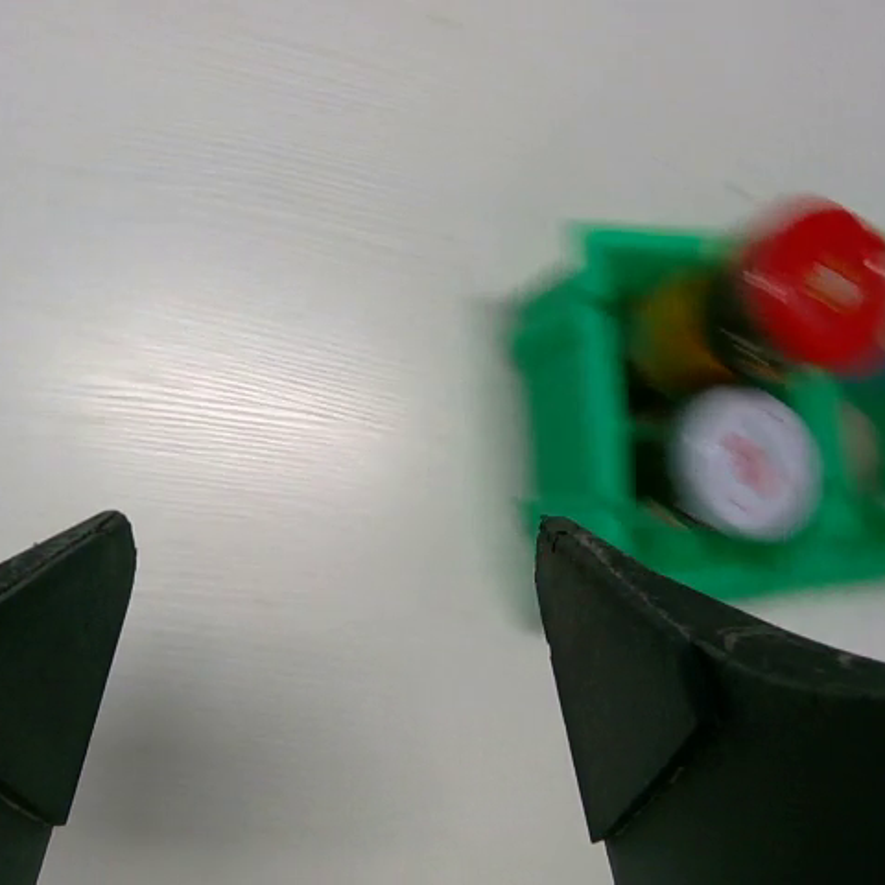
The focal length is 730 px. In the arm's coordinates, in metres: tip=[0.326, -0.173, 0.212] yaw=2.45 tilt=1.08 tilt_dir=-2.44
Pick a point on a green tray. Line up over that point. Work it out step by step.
Green tray: pixel (565, 342)
Where the gripper would land: (219, 553)
Gap right in the image ≈ 0.139 m
Gap up in the image ≈ 0.091 m
Image right, in the arm's axes = (cos(yaw), sin(yaw)) = (cos(2.45), sin(2.45)) = (-0.770, 0.638)
Image up, in the arm's axes = (-sin(yaw), cos(yaw)) = (-0.638, -0.770)
Move = gap right × image right + gap up × image up = 0.139 × (-0.770, 0.638) + 0.091 × (-0.638, -0.770) = (-0.165, 0.019) m
Target = tip + move = (0.326, -0.173) + (-0.165, 0.019) = (0.161, -0.154) m
Distance to move = √((-0.165)² + 0.019²) = 0.166 m
Already lined up (within 0.02 m)? 0.166 ≥ 0.02, so no
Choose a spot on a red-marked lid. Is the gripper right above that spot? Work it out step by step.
Red-marked lid: pixel (819, 271)
Where the gripper would land: (219, 553)
Gap right in the image ≈ 0.202 m
Gap up in the image ≈ 0.102 m
Image right, in the arm's axes = (cos(yaw), sin(yaw)) = (cos(2.45), sin(2.45)) = (-0.770, 0.638)
Image up, in the arm's axes = (-sin(yaw), cos(yaw)) = (-0.638, -0.770)
Move = gap right × image right + gap up × image up = 0.202 × (-0.770, 0.638) + 0.102 × (-0.638, -0.770) = (-0.221, 0.050) m
Target = tip + move = (0.326, -0.173) + (-0.221, 0.050) = (0.105, -0.123) m
Distance to move = √((-0.221)² + 0.050²) = 0.227 m
Lined up (within 0.02 m)? 0.227 ≥ 0.02, so no
